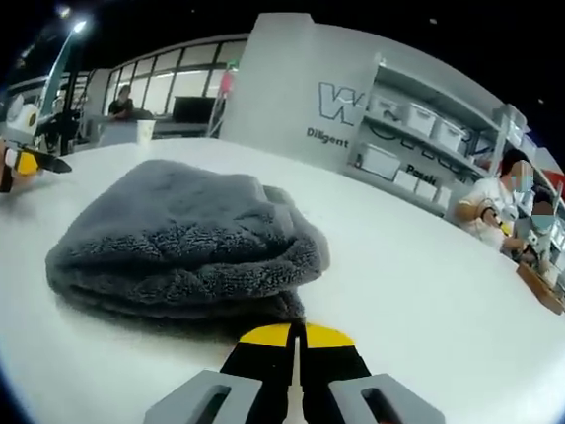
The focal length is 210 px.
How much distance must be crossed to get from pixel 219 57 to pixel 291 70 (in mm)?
1768

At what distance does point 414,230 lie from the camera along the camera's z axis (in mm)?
429

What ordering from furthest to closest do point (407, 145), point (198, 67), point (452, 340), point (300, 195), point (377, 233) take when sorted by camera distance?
1. point (198, 67)
2. point (407, 145)
3. point (300, 195)
4. point (377, 233)
5. point (452, 340)

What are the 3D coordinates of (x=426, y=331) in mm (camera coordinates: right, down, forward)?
(134, 109, 137)

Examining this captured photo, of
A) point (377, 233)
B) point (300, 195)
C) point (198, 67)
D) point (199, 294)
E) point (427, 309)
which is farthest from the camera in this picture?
point (198, 67)

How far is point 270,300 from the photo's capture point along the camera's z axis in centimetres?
11.1

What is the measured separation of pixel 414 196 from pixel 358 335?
2.113 metres

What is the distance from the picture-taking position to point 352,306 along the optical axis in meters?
0.159

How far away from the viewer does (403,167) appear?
2186mm

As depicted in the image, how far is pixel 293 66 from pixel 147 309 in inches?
113.58

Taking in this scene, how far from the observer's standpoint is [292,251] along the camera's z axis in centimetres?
10.6

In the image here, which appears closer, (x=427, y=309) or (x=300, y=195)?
(x=427, y=309)

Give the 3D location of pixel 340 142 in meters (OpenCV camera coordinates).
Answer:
(0.695, -0.851, 2.377)

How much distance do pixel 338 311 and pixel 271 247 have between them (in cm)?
8.9

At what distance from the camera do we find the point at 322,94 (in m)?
2.261

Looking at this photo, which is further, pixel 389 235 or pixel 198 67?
pixel 198 67

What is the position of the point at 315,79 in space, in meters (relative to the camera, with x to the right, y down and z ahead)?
(0.387, -1.673, 2.225)

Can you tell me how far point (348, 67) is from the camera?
204.7 cm

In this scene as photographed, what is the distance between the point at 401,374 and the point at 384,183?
200.8cm

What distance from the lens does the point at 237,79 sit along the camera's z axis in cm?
241.5

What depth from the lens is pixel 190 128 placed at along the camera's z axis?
233.5cm

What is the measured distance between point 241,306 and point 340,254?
158 mm
